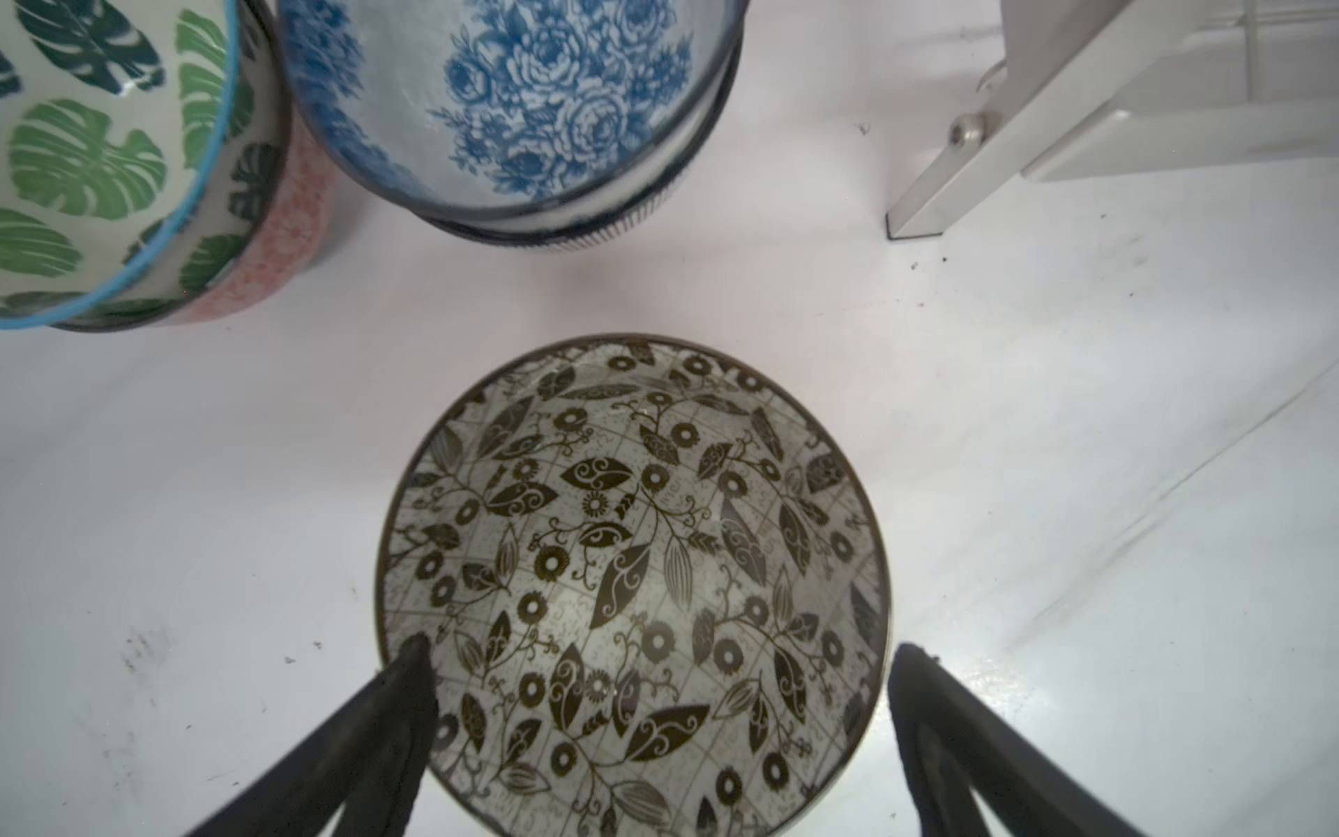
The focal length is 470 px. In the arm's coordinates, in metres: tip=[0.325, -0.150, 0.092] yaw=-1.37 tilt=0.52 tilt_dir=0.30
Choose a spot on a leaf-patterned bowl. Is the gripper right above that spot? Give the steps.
Leaf-patterned bowl: pixel (634, 565)
Going straight down, the gripper lands at: (672, 593)
Error right in the picture ≈ -0.012 m
Error up in the picture ≈ 0.007 m
Picture right, in the arm's axes = (cos(yaw), sin(yaw)) = (cos(-1.37), sin(-1.37)) = (0.199, -0.980)
Picture up, in the arm's axes = (-sin(yaw), cos(yaw)) = (0.980, 0.199)
Move = error right × picture right + error up × picture up = -0.012 × (0.199, -0.980) + 0.007 × (0.980, 0.199) = (0.004, 0.013) m
Goal = tip + move = (0.325, -0.150) + (0.004, 0.013) = (0.329, -0.137) m
Length of the move = √(0.004² + 0.013²) = 0.014 m
Lined up (within 0.02 m)? 0.014 < 0.02, so yes
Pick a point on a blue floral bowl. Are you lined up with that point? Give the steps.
Blue floral bowl: pixel (485, 109)
Going straight down, the gripper lands at: (672, 593)
Error right in the picture ≈ -0.060 m
Error up in the picture ≈ 0.143 m
Picture right, in the arm's axes = (cos(yaw), sin(yaw)) = (cos(-1.37), sin(-1.37)) = (0.199, -0.980)
Picture up, in the arm's axes = (-sin(yaw), cos(yaw)) = (0.980, 0.199)
Move = error right × picture right + error up × picture up = -0.060 × (0.199, -0.980) + 0.143 × (0.980, 0.199) = (0.128, 0.087) m
Goal = tip + move = (0.325, -0.150) + (0.128, 0.087) = (0.453, -0.063) m
Length of the move = √(0.128² + 0.087²) = 0.155 m
Lined up (within 0.02 m)? 0.155 ≥ 0.02, so no
